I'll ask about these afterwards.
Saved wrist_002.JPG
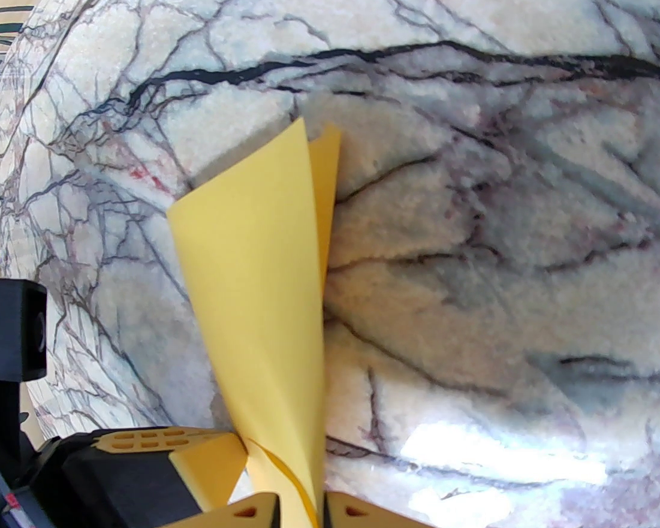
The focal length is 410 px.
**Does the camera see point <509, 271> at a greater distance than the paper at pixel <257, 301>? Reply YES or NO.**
NO

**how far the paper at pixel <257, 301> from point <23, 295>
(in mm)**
about 93 millimetres

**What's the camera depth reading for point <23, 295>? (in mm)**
about 119 millimetres

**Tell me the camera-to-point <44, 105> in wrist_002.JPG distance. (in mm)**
about 247 millimetres

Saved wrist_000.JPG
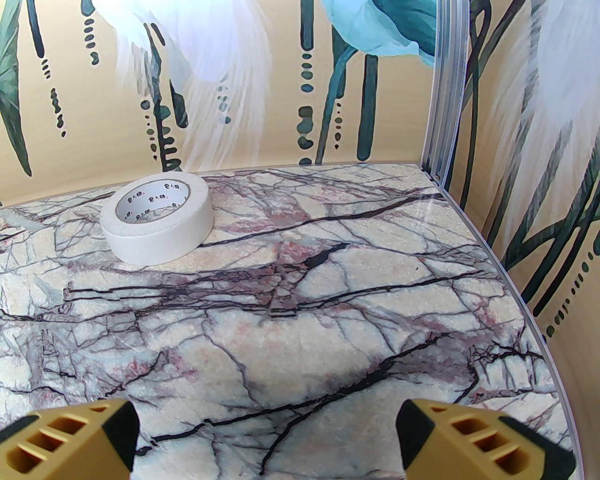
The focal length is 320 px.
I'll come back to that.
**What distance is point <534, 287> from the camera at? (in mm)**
about 254 millimetres

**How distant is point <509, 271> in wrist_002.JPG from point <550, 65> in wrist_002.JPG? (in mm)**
about 55 millimetres

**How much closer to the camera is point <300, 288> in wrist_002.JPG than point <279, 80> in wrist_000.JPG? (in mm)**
245 millimetres

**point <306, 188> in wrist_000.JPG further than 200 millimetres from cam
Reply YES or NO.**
YES

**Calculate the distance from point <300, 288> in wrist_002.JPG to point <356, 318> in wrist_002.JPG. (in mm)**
about 20 millimetres

